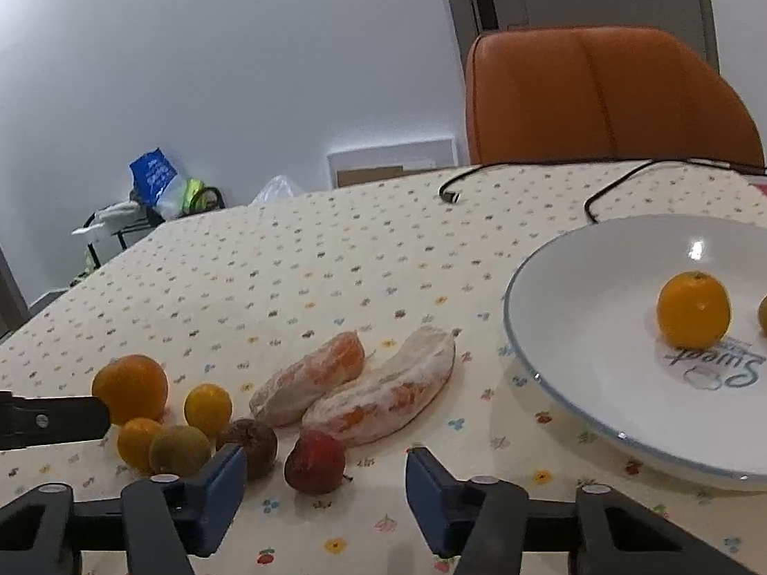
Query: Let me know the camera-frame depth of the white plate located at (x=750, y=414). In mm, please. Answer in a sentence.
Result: Looking through the camera, the white plate located at (x=750, y=414) is about 160 mm away.
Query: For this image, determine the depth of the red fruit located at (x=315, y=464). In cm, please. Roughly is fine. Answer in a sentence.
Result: The distance between the lens and the red fruit located at (x=315, y=464) is 19 cm.
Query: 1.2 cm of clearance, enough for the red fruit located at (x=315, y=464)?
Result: No.
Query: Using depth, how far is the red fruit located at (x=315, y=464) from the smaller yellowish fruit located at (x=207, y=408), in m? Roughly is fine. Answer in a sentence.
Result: The distance separating the red fruit located at (x=315, y=464) and the smaller yellowish fruit located at (x=207, y=408) is roughly 0.08 m.
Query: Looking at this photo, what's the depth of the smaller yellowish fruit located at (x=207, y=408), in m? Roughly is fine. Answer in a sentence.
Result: The smaller yellowish fruit located at (x=207, y=408) has a depth from the camera of 0.24 m.
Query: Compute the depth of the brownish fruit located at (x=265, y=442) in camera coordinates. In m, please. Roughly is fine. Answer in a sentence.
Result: The brownish fruit located at (x=265, y=442) has a depth from the camera of 0.21 m.
